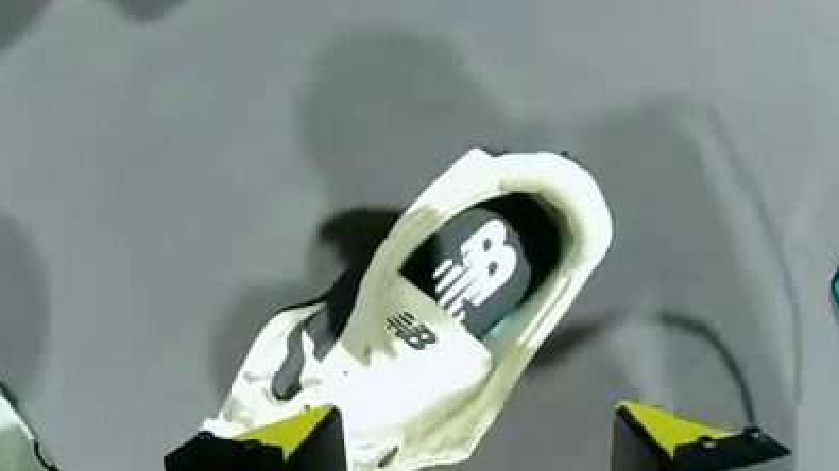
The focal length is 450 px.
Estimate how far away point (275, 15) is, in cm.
24.2
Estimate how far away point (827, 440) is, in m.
0.341
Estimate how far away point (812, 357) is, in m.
0.325
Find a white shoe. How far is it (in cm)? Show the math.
Pixel: (419, 363)
Edges: (368, 265), (495, 416)
Span in pixels = √((495 − 368)² + (416 − 265)²) = 197 px
Physical span ≈ 8.1 cm
Depth = focal length × physical span / span in pixels = 450 × 8.1 / 197 = 18.5 cm
